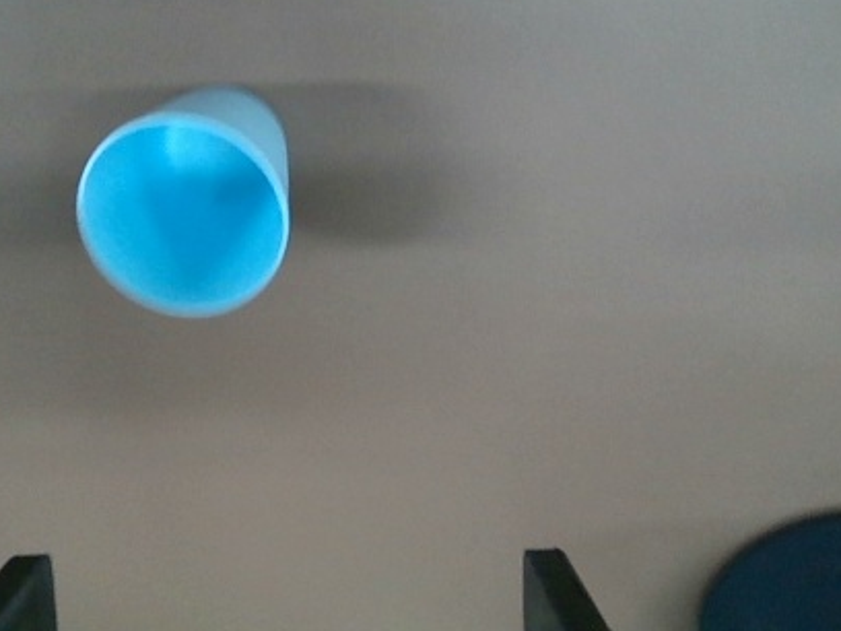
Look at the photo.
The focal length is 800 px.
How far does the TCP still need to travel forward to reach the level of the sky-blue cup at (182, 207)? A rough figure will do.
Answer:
about 0.21m
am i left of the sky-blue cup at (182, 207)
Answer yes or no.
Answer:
no
